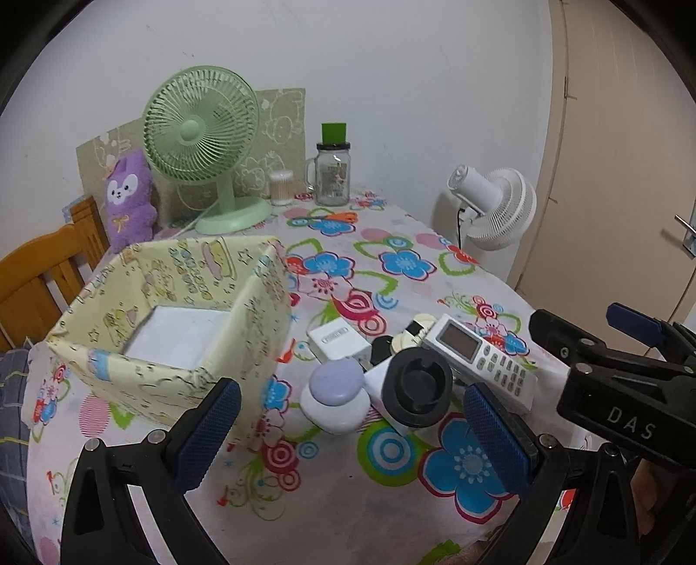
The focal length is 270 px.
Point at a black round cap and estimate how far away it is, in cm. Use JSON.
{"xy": [420, 385], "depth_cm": 19.0}
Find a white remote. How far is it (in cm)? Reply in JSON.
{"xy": [479, 361], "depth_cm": 20.9}
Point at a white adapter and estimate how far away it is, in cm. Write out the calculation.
Pixel: (337, 341)
Endpoints: (307, 338), (369, 342)
Apparent span = sqrt((369 - 307)**2 + (342 - 338)**2) = 62 px
Physical span ~ 5.5 cm
Depth = focal length * physical span / apparent span = 270 * 5.5 / 62 = 24.0 cm
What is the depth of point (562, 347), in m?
0.09
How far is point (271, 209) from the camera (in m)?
0.54
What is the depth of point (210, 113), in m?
0.29
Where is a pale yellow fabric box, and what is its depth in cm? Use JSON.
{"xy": [183, 322], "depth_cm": 26.2}
